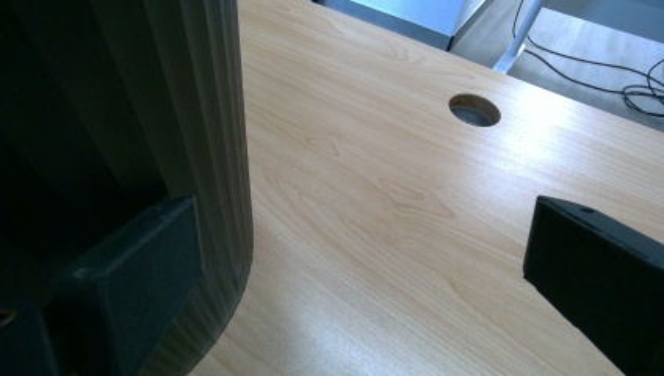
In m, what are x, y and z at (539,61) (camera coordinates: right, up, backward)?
(1.009, 0.609, -1.639)

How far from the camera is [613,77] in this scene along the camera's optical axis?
160.6 centimetres

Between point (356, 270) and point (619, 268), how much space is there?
159mm

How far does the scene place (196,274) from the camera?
3.40 inches

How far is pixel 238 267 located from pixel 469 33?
1932 millimetres

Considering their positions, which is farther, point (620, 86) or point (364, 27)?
point (620, 86)

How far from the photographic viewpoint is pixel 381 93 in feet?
1.086

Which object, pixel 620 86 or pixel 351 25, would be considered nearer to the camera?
pixel 351 25

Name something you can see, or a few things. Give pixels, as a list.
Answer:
- wall (179, 77)

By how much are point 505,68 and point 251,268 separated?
5.403 ft

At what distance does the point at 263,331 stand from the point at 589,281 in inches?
6.28

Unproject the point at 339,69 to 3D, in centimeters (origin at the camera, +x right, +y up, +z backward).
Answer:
(0.8, 12.1, -35.0)

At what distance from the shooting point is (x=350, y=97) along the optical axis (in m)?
0.323

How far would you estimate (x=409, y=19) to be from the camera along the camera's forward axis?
163.2 cm

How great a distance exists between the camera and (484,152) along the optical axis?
11.41 inches

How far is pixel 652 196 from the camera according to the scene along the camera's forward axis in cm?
27.2

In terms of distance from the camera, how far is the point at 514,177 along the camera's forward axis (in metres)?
0.274

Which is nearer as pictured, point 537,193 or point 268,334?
point 268,334
